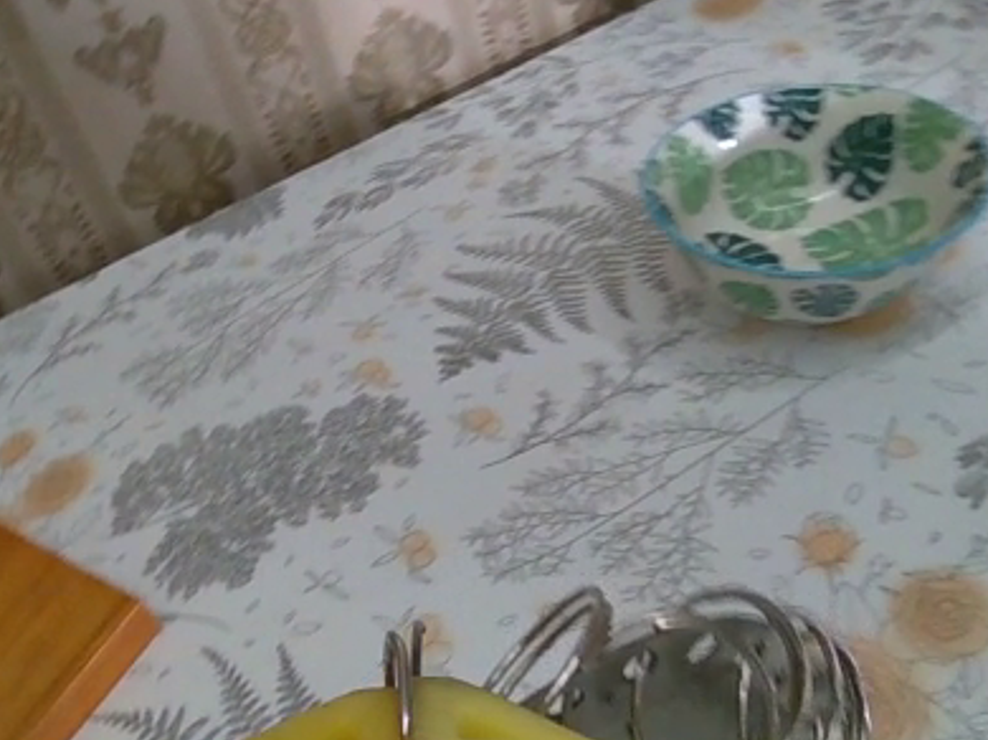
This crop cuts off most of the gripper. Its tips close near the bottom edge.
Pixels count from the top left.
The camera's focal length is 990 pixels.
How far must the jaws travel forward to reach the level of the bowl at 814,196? ~0.335 meters.
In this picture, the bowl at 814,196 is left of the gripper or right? Right.
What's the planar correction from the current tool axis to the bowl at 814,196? Right 0.175 meters; down 0.041 meters.
